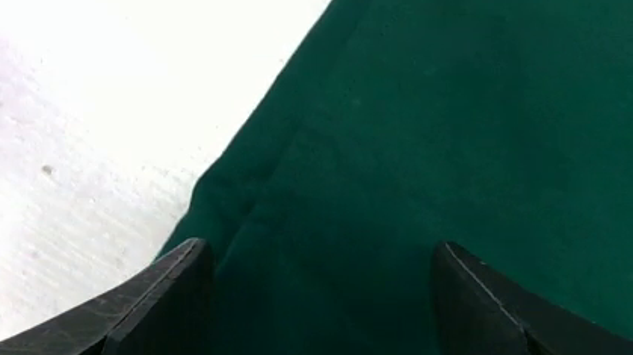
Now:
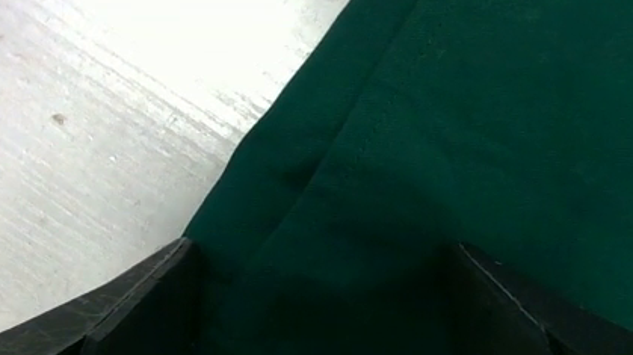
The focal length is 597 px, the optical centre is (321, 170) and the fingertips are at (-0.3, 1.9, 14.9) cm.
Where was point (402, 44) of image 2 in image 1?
[325, 103]
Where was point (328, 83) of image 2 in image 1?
[266, 135]
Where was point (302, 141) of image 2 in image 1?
[246, 183]
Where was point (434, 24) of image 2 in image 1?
[350, 80]
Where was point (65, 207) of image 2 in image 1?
[53, 242]
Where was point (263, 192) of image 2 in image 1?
[218, 221]
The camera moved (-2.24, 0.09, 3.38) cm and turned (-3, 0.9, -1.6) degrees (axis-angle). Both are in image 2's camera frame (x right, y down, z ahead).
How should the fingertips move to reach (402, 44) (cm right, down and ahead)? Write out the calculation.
Same point in image 1: (325, 103)
Lens distortion: small
Without the rotation = (325, 103) rotated by (3, -0.9, 1.6) degrees = (318, 71)
Parallax in x = 318 − 402 = -84 px
Pixels from centre = 318 − 321 = -3 px
Depth = (focal length × move right − pixels from centre × move ahead) ÷ parallax = (597 × (-2.24) − (-3) × 3.38) ÷ (-84) = (-1337.28 − (-10.14)) ÷ (-84) = -1327.14 ÷ (-84) = 15.8 cm
Right of the camera = (x − centre x) × depth ÷ focal length = (402 − 321) × 15.8 ÷ 597 = 2.1 cm
Down from the camera = (y − centre y) × depth ÷ focal length = (44 − 170) × 15.8 ÷ 597 = -3.3 cm
Offset = (right, down, depth) − fingertips = (2.1, -3.3, 15.8) − (-0.3, 1.9, 14.9) = (2.4, -5.2, 0.9) cm
Between the fingers? no
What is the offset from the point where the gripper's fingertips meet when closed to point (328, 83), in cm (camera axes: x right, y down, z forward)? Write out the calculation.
Same point in image 1: (266, 135)
Lens distortion: small
Without the rotation = (266, 135) rotated by (3, -0.9, 1.6) degrees = (258, 102)
Parallax in x = 258 − 328 = -70 px
Pixels from centre = 258 − 321 = -63 px
Depth = (focal length × move right − pixels from centre × move ahead) ÷ parallax = (597 × (-2.24) − (-63) × 3.38) ÷ (-70) = (-1337.28 − (-212.94)) ÷ (-70) = -1124.34 ÷ (-70) = 16.1 cm
Right of the camera = (x − centre x) × depth ÷ focal length = (328 − 321) × 16.1 ÷ 597 = 0.2 cm
Down from the camera = (y − centre y) × depth ÷ focal length = (83 − 170) × 16.1 ÷ 597 = -2.3 cm
Offset = (right, down, depth) − fingertips = (0.2, -2.3, 16.1) − (-0.3, 1.9, 14.9) = (0.5, -4.2, 1.2) cm
Between the fingers? no
